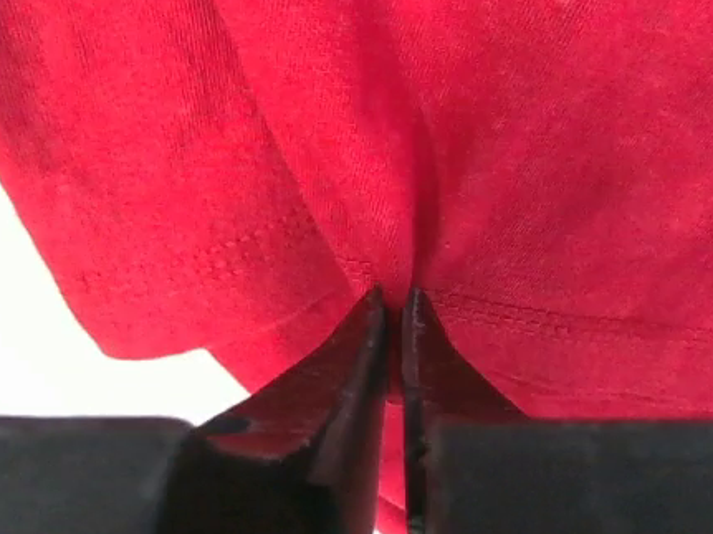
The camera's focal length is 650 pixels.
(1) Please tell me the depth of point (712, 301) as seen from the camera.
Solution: 13.9 cm
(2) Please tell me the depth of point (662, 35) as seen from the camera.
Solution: 10.4 cm
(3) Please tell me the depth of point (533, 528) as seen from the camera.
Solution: 3.1 cm
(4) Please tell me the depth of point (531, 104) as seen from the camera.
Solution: 11.4 cm
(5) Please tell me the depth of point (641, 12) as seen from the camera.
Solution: 10.2 cm
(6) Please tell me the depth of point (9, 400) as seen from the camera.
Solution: 20.2 cm
